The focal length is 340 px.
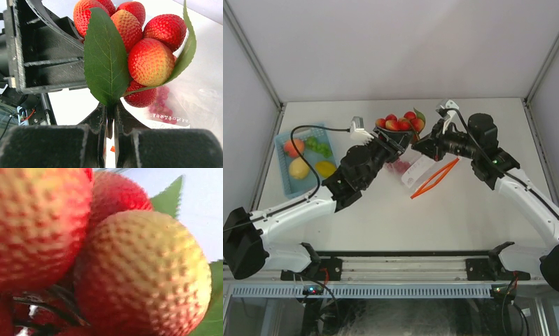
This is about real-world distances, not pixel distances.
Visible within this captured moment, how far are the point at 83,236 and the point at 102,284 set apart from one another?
0.043ft

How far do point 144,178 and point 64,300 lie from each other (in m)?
0.742

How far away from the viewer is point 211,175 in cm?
75.6

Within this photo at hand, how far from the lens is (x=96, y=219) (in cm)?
10.5

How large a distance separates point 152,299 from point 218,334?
0.069 meters

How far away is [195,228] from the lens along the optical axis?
2.437ft

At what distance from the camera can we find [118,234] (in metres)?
0.087

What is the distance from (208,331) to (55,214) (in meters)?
0.092

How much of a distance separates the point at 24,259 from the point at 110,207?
42 mm

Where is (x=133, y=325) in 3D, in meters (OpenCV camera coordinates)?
(0.006, 0.019, 0.084)

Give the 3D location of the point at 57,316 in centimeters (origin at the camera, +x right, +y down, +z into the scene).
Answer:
(-1.9, 2.3, 11.5)

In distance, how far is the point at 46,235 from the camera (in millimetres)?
73

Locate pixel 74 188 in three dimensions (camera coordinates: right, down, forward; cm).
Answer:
(-0.8, -1.4, 7.8)

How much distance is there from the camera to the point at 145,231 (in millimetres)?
87

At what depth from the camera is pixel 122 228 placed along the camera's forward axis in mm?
88

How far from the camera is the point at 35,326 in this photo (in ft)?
0.385

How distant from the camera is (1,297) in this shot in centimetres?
8.8
